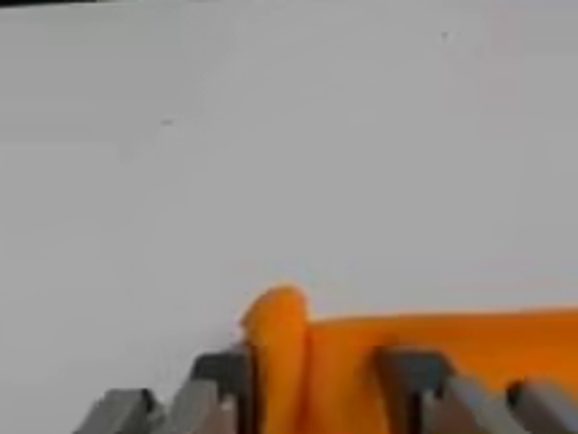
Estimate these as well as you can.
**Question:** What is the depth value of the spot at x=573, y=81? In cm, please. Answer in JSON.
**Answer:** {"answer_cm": 35.2}

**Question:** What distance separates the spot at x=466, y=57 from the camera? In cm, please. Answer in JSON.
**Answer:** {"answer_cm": 36.7}

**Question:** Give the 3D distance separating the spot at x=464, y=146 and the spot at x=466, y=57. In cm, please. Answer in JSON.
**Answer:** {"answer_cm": 6.7}

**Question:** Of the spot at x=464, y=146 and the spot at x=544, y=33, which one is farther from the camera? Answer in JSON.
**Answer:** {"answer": "spot at x=544, y=33"}

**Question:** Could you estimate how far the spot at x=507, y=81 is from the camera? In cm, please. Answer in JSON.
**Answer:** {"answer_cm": 35.1}

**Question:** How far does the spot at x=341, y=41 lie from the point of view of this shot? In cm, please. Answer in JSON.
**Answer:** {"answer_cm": 37.6}

